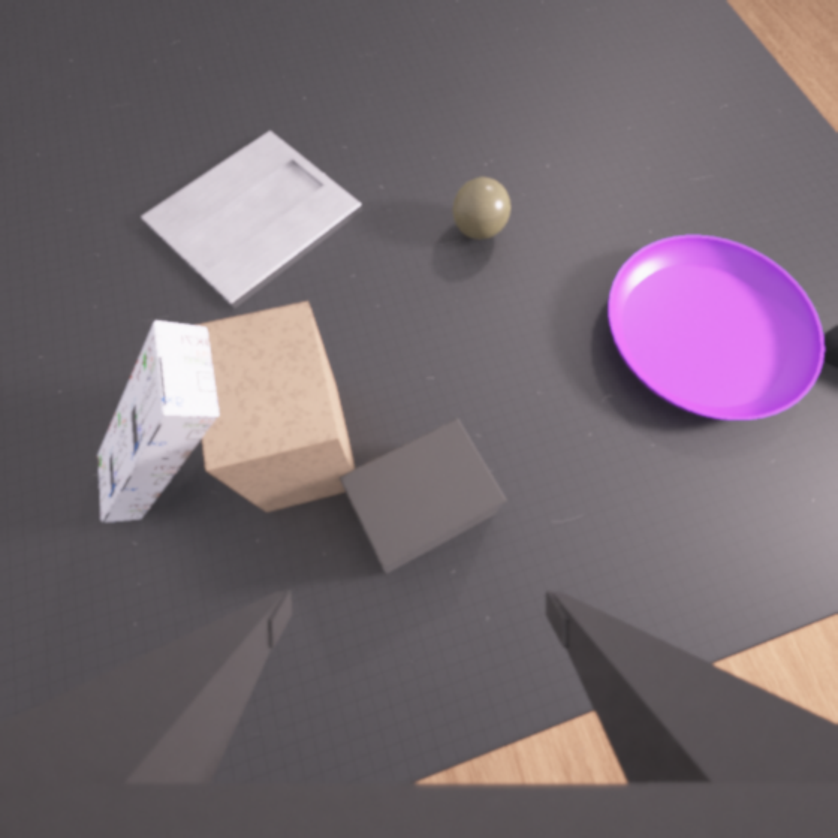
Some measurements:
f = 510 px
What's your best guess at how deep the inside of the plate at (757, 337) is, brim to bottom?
roughly 1.5 centimeters
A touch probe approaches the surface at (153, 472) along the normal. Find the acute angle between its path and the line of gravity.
roughly 90°
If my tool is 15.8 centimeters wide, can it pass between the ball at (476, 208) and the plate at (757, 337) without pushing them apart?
no
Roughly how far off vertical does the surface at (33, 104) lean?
roughly 90°
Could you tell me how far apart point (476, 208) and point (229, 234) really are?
roughly 19.0 centimeters
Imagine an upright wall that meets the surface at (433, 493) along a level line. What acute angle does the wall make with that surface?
roughly 90°
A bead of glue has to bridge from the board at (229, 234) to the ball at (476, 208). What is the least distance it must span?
roughly 7.3 centimeters
